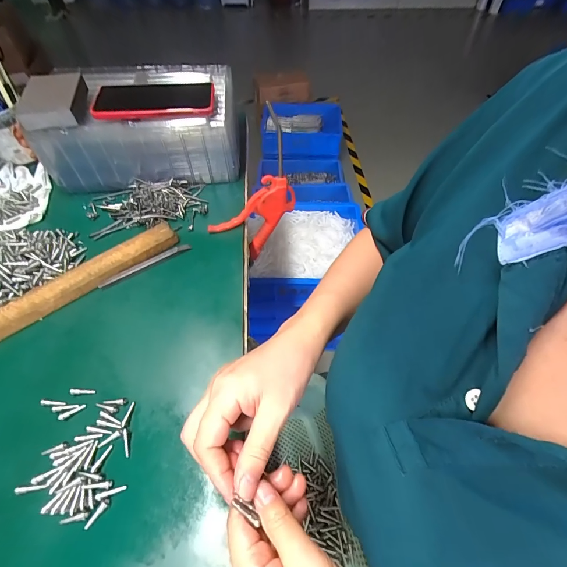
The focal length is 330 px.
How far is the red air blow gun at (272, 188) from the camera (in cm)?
44.1
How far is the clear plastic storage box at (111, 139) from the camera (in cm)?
51.5
